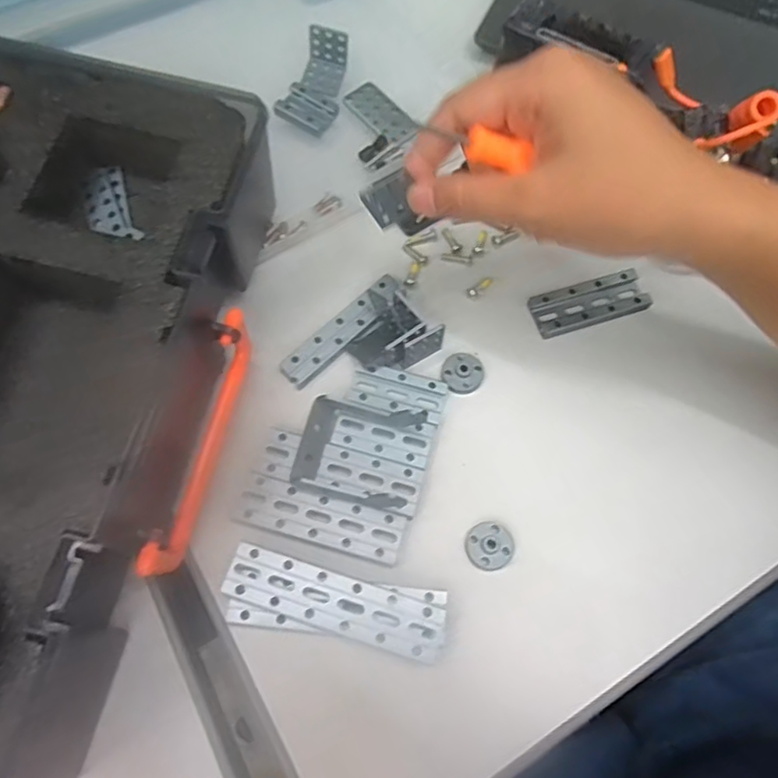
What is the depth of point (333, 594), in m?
0.265
